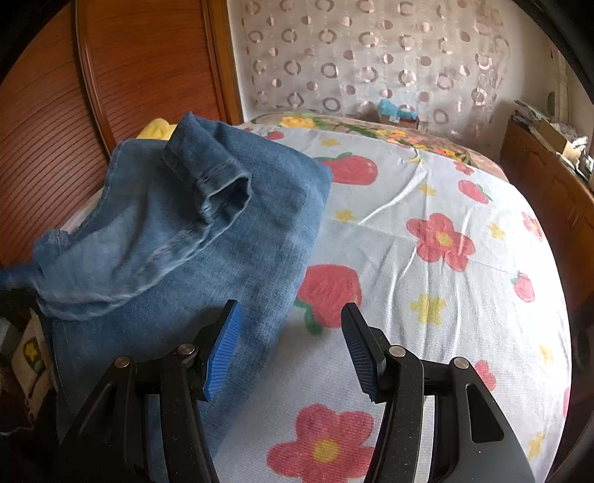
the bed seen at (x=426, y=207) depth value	0.195 meters
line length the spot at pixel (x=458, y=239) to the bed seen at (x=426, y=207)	0.047 meters
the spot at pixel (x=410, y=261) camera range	0.156 meters
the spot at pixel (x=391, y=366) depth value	0.069 meters
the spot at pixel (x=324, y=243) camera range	0.176 meters
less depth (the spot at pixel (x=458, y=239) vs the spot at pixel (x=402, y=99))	The spot at pixel (x=458, y=239)
